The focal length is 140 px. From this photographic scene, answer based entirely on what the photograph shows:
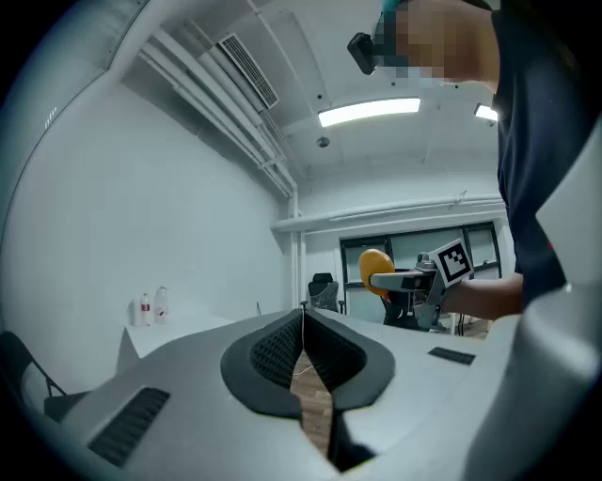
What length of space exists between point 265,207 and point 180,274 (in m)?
1.952

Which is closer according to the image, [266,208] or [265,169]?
[265,169]

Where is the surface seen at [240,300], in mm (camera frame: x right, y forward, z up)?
(-866, 1797, -872)

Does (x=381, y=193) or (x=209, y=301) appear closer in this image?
(x=209, y=301)

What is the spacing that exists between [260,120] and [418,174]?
3199mm

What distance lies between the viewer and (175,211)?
1122mm

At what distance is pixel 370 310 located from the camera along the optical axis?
2549 mm

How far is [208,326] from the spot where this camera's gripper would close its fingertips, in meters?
1.396

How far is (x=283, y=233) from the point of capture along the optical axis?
3.257m

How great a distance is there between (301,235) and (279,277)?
0.998 m

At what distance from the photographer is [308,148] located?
8.676 ft

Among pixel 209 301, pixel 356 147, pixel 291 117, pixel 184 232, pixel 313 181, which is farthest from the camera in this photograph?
pixel 313 181

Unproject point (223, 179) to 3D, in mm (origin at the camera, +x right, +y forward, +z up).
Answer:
(-1111, 1765, 824)

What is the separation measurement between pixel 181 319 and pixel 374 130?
391.9cm

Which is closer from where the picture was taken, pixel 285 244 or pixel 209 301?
pixel 209 301

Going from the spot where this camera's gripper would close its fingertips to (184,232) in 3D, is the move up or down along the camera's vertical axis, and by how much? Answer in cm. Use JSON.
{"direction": "up", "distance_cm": 11.1}

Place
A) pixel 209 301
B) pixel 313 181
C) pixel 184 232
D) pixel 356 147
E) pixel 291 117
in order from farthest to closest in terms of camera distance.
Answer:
pixel 313 181
pixel 356 147
pixel 291 117
pixel 209 301
pixel 184 232

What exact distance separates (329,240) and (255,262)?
5.034 ft

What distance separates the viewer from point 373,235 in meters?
2.758

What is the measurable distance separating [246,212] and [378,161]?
3007mm

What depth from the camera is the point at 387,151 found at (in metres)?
2.550

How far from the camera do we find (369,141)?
2.369 metres

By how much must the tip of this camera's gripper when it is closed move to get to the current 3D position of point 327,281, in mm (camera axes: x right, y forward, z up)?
(483, 2515, -780)

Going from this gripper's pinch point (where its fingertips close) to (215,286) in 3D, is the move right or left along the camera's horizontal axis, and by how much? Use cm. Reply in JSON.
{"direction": "left", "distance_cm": 103.1}

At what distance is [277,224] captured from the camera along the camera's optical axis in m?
2.754

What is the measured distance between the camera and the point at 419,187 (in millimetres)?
2354

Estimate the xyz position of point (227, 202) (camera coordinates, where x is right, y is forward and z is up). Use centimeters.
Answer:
(-104.9, 181.4, 50.0)
